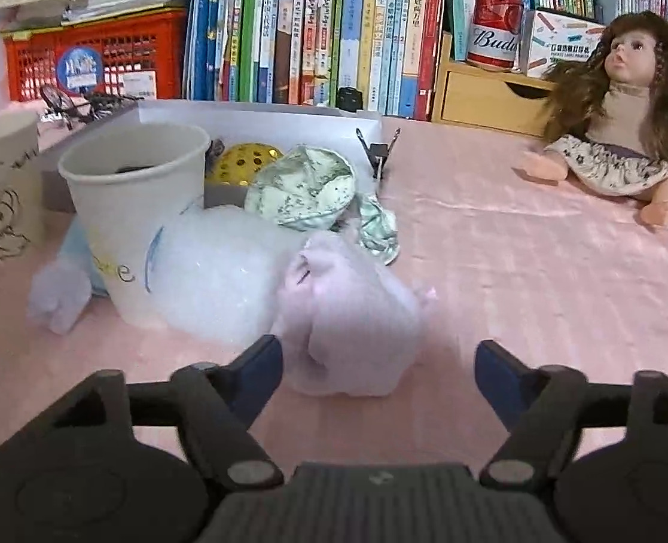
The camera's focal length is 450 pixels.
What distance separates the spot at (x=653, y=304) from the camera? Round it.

25 cm

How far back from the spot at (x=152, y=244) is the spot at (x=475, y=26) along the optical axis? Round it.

31 cm

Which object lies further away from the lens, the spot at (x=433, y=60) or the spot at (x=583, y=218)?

the spot at (x=433, y=60)

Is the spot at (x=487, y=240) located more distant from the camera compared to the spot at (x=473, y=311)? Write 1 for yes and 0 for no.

1

